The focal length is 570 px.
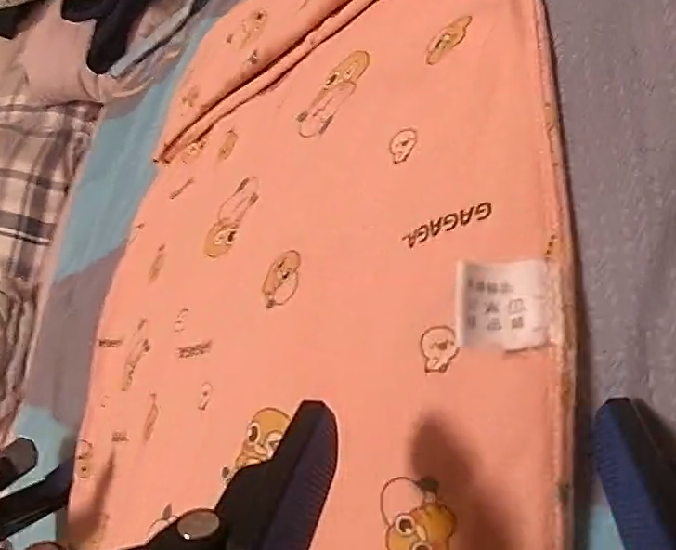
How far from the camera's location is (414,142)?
182mm

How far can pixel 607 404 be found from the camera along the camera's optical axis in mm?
95

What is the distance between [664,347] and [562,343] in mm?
22

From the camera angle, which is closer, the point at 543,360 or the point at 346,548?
the point at 543,360

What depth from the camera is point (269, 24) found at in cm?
37.3

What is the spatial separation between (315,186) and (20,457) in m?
0.220

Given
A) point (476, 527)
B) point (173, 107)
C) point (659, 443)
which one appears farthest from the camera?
point (173, 107)

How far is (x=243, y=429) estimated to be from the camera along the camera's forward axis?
19.9 centimetres

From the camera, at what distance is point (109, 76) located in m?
0.927

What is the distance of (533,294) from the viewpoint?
12.0cm

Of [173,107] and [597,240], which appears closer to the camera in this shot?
[597,240]

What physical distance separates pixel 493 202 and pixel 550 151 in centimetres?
2.0

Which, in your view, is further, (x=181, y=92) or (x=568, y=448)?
(x=181, y=92)

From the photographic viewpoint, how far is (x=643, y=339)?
0.330ft

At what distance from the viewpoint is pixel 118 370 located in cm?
34.9

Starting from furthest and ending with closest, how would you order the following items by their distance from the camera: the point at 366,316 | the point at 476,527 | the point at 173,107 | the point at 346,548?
1. the point at 173,107
2. the point at 366,316
3. the point at 346,548
4. the point at 476,527

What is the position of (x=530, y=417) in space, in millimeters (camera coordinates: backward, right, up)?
(-113, 40, -30)

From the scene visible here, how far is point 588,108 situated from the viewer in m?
0.131

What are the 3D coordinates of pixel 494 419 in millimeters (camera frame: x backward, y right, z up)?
(-120, 34, -32)

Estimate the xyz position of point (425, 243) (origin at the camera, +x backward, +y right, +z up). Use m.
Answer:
(-0.159, 0.025, 0.009)

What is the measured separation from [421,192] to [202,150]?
244 mm

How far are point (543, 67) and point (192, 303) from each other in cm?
20.1
